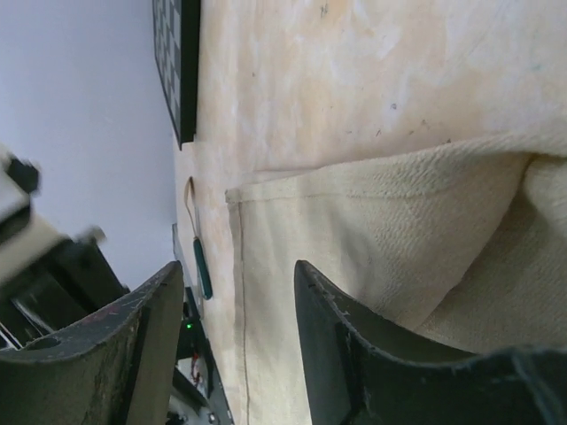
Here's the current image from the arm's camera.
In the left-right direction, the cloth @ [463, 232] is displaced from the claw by 6 centimetres to the right.
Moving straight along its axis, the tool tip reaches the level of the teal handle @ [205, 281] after 18 centimetres.
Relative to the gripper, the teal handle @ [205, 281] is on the left.
